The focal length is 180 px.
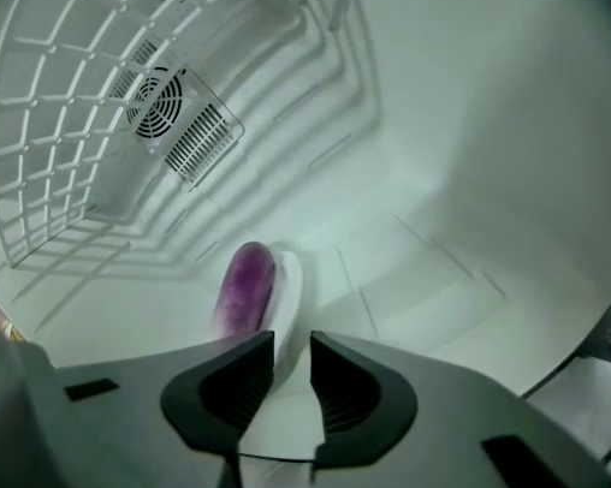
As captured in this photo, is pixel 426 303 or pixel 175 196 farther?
pixel 175 196

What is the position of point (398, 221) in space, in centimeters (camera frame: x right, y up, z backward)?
(8.7, 2.1, -16.1)

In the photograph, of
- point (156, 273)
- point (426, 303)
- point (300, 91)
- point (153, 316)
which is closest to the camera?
point (426, 303)

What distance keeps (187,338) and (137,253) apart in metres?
0.147

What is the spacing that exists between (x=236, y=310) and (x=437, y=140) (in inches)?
8.28

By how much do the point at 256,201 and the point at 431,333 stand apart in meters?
0.203

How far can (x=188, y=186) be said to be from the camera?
19.3 cm

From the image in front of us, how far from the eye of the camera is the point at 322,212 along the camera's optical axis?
21.4cm

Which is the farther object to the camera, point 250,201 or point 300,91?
point 250,201

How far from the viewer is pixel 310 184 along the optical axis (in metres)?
0.199

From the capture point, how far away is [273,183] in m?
0.198

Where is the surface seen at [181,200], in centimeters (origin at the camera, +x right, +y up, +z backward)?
(-15.9, 5.7, -20.0)

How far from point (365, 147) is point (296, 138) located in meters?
0.073

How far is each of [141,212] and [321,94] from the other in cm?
27.7

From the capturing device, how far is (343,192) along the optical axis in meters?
0.203

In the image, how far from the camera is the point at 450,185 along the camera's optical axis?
0.414 feet

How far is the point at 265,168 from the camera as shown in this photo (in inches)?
7.45

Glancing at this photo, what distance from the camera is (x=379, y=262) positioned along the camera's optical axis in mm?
141

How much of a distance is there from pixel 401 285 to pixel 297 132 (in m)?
0.169

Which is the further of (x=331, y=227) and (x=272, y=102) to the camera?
(x=331, y=227)

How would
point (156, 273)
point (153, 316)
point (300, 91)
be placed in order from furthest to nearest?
point (156, 273), point (153, 316), point (300, 91)

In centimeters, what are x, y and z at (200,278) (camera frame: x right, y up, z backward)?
(-16.9, -5.5, -26.3)

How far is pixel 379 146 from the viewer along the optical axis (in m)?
0.176
